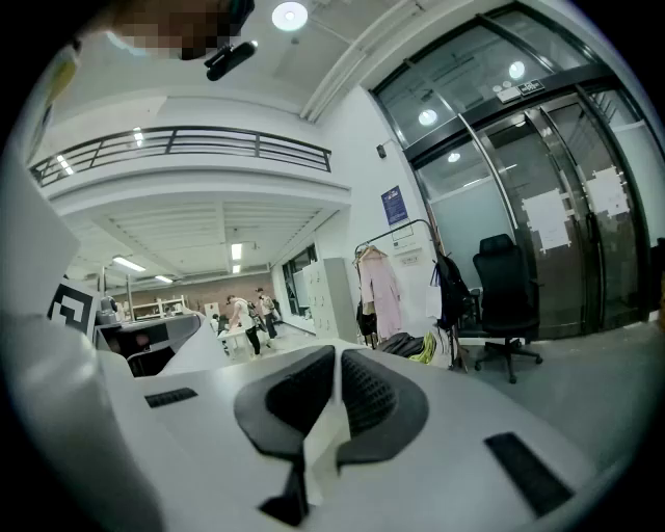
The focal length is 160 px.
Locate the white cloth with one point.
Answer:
(324,436)

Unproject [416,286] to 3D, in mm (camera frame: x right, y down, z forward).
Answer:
(1012, 232, 1868)

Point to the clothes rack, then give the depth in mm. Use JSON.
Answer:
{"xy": [407, 283], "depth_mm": 1958}

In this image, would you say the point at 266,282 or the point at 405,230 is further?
the point at 266,282

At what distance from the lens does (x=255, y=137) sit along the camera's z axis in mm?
1941

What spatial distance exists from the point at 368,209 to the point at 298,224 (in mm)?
1940

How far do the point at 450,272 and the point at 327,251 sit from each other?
8.150ft

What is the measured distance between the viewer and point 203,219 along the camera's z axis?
7.019 feet

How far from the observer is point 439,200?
1.776 meters

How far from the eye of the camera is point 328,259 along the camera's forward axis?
2714mm

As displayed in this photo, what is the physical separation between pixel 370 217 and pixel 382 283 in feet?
3.491

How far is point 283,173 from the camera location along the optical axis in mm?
1839

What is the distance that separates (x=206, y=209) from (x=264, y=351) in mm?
3408

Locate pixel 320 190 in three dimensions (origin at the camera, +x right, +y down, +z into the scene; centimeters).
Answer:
(-24.1, -117.8, 224.4)

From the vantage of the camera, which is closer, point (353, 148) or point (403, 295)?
point (403, 295)

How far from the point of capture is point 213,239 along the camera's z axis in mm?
2892

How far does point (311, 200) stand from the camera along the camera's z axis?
2.183m

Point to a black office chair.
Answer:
[506, 301]

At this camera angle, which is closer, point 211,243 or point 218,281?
point 211,243

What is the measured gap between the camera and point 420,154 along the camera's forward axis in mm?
1723
